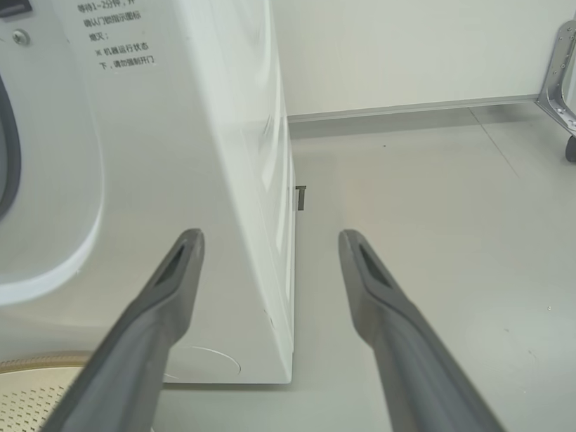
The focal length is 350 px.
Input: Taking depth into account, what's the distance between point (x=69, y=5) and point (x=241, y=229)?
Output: Approx. 15.3 centimeters.
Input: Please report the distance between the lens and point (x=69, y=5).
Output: Approx. 13.6 centimeters.
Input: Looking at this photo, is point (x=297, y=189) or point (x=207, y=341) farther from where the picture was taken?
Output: Point (x=297, y=189).
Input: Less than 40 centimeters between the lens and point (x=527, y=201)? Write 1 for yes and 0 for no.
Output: 0
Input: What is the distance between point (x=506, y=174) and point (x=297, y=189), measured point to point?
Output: Approx. 40.6 centimeters.
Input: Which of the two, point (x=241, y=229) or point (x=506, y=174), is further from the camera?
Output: Point (x=506, y=174).
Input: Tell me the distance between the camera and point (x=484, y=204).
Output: Approx. 64.9 centimeters.
